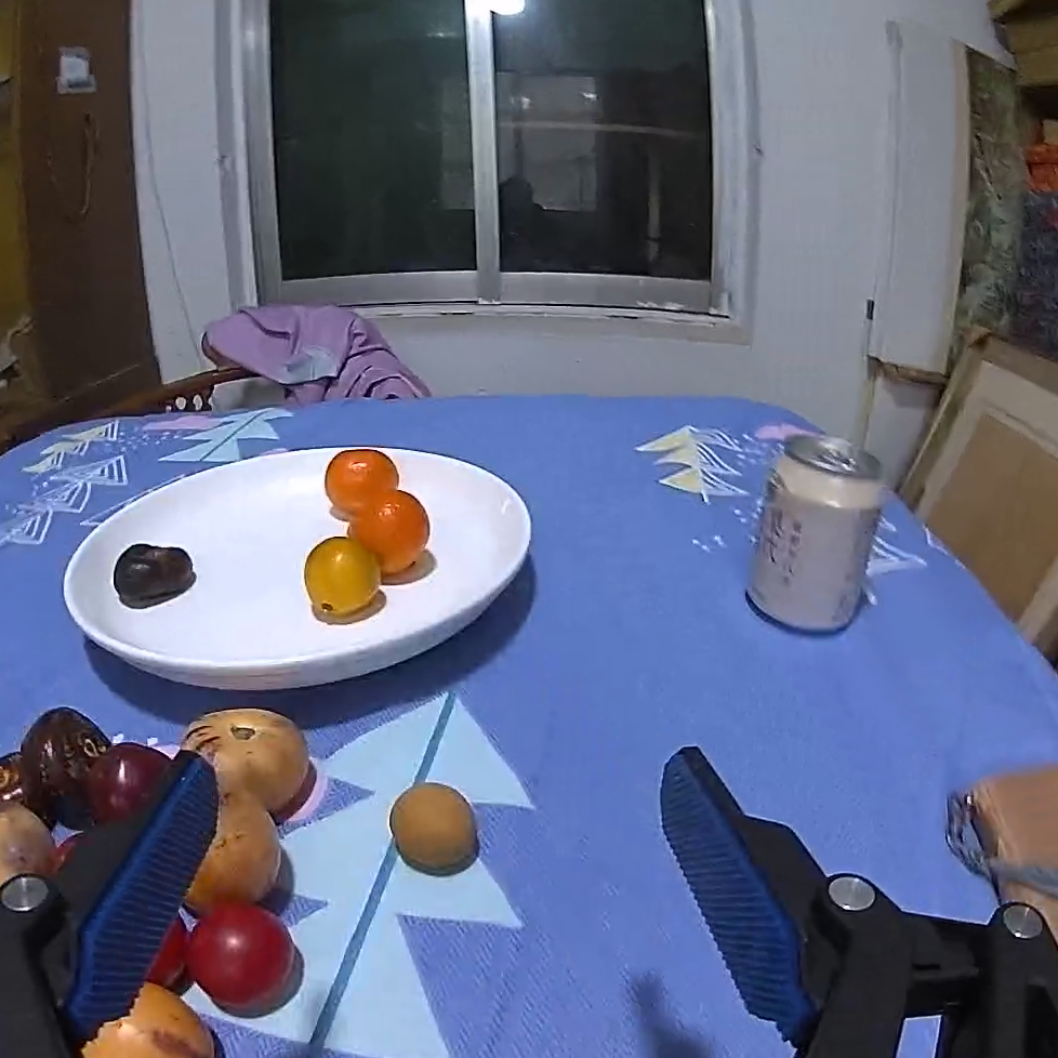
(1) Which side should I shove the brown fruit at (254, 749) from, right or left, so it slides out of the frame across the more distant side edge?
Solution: Left
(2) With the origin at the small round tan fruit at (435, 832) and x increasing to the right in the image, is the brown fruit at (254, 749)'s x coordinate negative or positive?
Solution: Negative
